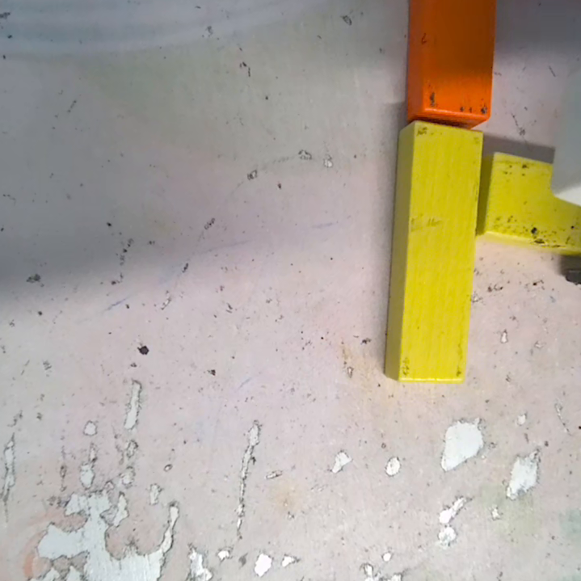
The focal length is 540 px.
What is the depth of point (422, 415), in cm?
22.3
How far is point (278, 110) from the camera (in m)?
0.195
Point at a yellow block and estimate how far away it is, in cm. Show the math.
Pixel: (427, 284)
Edge pixels: (392, 249), (474, 255)
Size in the image = sqrt((474 - 392)^2 + (255 - 249)^2) = 82 px
True size: about 3.2 cm
Depth = focal length * true size / size in the image = 540 * 3.2 / 82 = 21.1 cm
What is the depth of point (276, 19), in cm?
19.1
